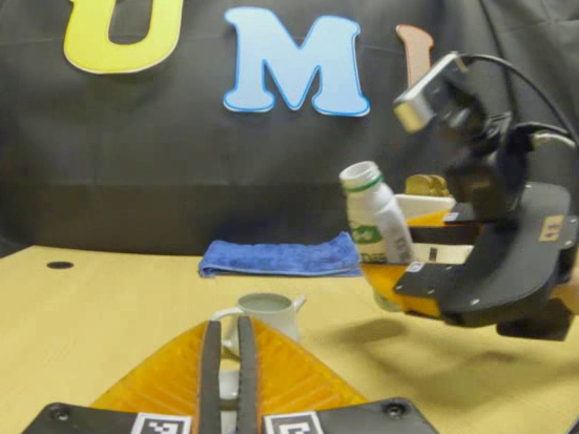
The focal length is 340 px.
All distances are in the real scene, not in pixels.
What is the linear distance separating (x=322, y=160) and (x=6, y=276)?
77.4 centimetres

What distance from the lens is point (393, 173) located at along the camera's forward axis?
88.0 cm

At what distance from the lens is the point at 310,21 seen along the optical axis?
764mm

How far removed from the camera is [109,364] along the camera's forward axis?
0.302 metres

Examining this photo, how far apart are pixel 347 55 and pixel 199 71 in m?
0.400

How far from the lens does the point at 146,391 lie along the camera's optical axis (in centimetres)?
7.3

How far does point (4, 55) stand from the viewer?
1.797 ft

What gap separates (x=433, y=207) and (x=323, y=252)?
27.3cm

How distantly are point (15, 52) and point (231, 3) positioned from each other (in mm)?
619

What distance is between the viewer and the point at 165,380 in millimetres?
80

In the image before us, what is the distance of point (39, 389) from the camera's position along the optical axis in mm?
219

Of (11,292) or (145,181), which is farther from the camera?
(145,181)

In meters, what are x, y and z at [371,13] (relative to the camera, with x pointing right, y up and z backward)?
(0.281, 0.656, -0.803)

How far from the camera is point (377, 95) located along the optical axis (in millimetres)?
835

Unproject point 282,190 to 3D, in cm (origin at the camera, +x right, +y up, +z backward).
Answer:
(-1.7, 7.1, -81.0)

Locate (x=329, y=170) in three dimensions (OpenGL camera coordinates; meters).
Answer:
(0.102, 0.128, -0.830)

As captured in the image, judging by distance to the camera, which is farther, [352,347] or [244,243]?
[244,243]

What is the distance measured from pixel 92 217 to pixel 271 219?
17.56 inches

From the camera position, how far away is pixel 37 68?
1.944 feet

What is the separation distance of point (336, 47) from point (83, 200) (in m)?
0.796

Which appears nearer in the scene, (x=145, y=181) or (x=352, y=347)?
(x=352, y=347)

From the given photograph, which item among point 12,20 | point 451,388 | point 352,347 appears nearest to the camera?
point 451,388

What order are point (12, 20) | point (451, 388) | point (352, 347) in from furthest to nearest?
point (12, 20) → point (352, 347) → point (451, 388)
